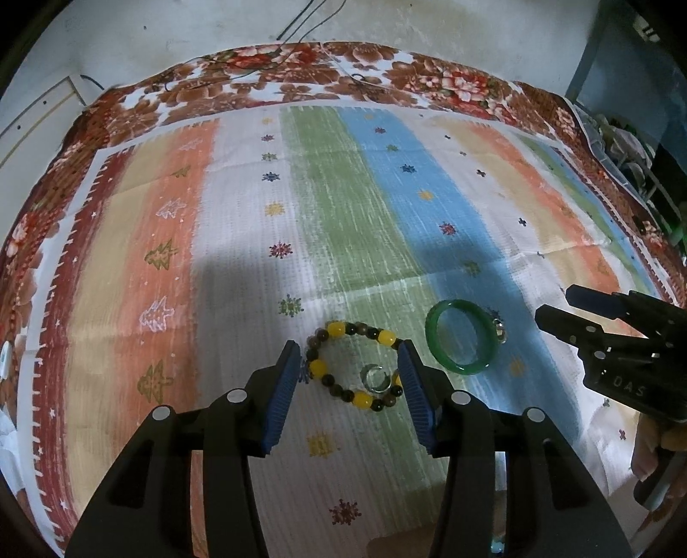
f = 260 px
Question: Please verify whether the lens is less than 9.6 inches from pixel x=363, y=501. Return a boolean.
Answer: True

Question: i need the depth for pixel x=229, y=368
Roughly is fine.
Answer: Maybe 7 inches.

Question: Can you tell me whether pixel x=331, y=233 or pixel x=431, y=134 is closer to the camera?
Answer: Looks like pixel x=331, y=233.

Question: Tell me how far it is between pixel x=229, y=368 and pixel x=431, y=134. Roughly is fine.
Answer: ~20 inches

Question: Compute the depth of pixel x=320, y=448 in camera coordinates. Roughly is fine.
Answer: Around 6 inches.

